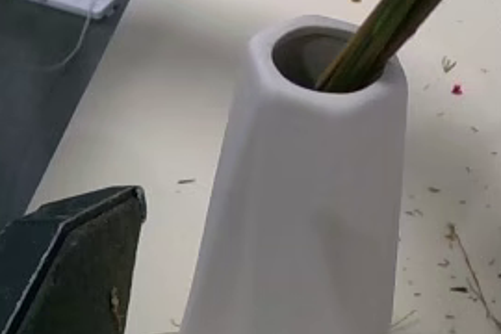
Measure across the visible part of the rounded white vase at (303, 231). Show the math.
Real size ≈ 5.6 cm
Opposite edges: (207, 209), (395, 252)
Size in pixels = √((395 - 207)² + (252 - 209)²) = 193 px
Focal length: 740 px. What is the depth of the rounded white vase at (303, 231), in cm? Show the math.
Distance = focal length · real size / size in pixels = 740 · 5.6 / 193 = 21.5 cm
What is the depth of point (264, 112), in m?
0.181
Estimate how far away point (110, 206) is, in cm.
9.0
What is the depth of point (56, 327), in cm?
6.9
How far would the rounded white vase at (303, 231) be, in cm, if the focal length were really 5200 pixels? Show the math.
Distance = focal length · real size / size in pixels = 5200 · 5.6 / 193 = 150.9 cm
